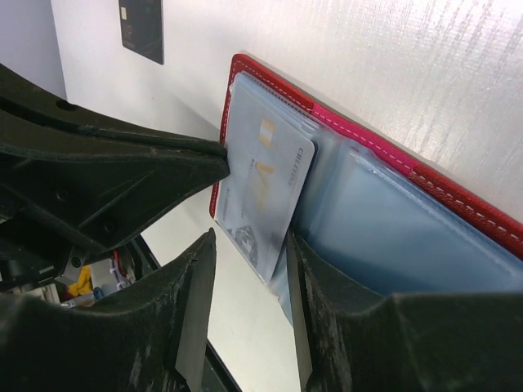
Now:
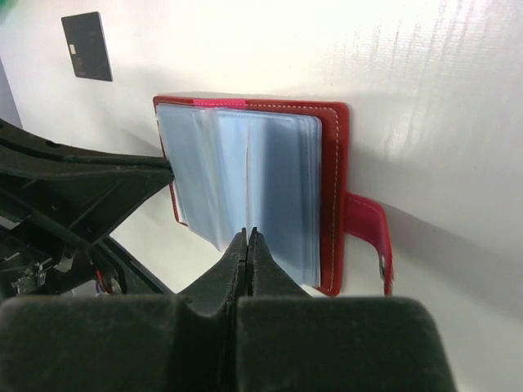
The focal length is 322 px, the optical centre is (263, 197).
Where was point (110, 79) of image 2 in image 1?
[161, 61]
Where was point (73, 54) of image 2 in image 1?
[124, 19]
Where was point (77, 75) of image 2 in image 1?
[124, 45]
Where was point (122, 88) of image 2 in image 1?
[173, 77]
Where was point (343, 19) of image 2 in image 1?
out of view
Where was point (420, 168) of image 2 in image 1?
out of view
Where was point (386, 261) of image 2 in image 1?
out of view
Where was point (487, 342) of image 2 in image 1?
out of view
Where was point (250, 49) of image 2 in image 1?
[379, 87]
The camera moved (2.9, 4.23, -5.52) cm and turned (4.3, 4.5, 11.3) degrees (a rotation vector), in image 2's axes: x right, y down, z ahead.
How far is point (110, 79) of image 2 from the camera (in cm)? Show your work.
In image 1: (161, 61)
Lens distortion: small
With the camera's turn undone = (161, 61) rotated by (-4.3, -4.5, -11.3) degrees = (113, 110)
Shift in y = 110 - 79 = 31 px
Pixels from centre = 110 - 197 = -87 px
Depth = (focal length × move down - pixels from centre × move ahead) / shift = (322 × 4.23 - (-87) × (-5.52)) / 31 = (1362.06 - 480.24) / 31 = 881.82 / 31 = 28.4 cm
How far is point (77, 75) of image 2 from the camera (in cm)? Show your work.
In image 1: (124, 45)
Lens distortion: small
With the camera's turn undone = (124, 45) rotated by (-4.3, -4.5, -11.3) degrees = (72, 101)
Shift in y = 101 - 75 = 26 px
Pixels from centre = 101 - 197 = -96 px
Depth = (focal length × move down - pixels from centre × move ahead) / shift = (322 × 4.23 - (-96) × (-5.52)) / 26 = (1362.06 - 529.92) / 26 = 832.14 / 26 = 32.0 cm
